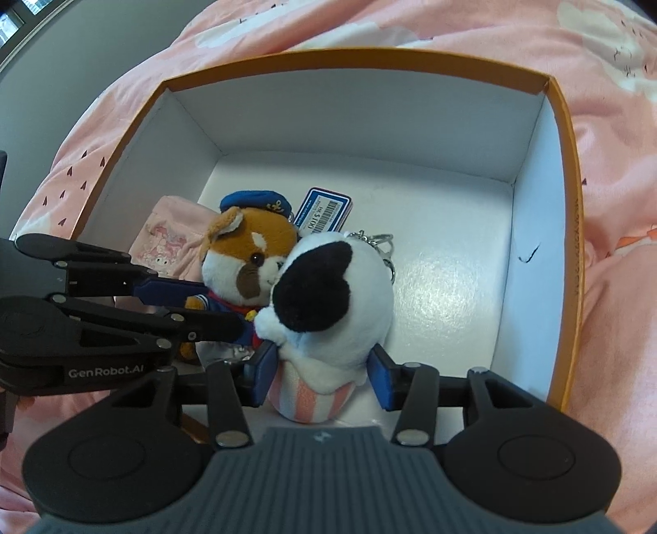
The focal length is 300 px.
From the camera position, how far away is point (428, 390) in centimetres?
8.0

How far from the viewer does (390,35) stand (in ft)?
0.81

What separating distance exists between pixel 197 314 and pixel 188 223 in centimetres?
9.1

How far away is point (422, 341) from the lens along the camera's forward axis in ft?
0.64

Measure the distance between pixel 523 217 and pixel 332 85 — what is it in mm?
158

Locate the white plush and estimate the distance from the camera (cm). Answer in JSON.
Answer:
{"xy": [328, 304], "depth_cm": 11.6}

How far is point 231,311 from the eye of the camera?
0.18m

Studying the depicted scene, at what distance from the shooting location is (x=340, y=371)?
12.8cm

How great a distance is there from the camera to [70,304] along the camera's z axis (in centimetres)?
10.4

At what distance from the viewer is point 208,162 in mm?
291

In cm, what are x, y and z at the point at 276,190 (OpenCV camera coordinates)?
(-4.0, -7.8, 27.1)

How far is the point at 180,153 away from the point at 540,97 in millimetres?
293

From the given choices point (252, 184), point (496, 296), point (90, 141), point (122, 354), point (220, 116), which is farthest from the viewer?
point (90, 141)

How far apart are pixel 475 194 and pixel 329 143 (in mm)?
127

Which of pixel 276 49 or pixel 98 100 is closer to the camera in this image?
pixel 276 49

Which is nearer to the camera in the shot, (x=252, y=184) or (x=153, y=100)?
(x=153, y=100)

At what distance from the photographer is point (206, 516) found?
0.119ft

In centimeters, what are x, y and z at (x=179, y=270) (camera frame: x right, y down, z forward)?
(-9.9, -0.4, 20.2)
